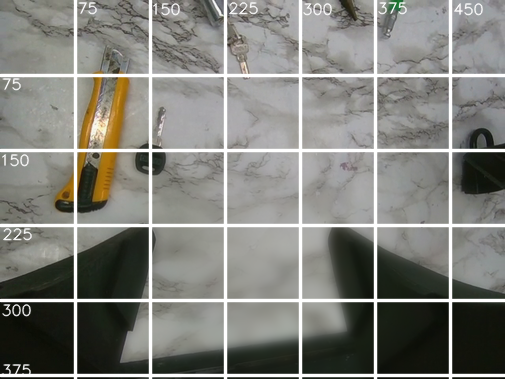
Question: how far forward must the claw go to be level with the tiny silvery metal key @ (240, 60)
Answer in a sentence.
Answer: The along-axis distance from the fingertips to the tiny silvery metal key @ (240, 60) works out to 0.218 metres.

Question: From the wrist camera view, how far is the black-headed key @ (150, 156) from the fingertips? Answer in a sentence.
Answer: The distance from the fingertips to the black-headed key @ (150, 156) is 0.171 metres.

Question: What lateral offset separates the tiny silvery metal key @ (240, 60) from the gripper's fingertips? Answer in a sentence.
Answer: For the fingers to line up with the tiny silvery metal key @ (240, 60), the hand should shift 0.007 metres left.

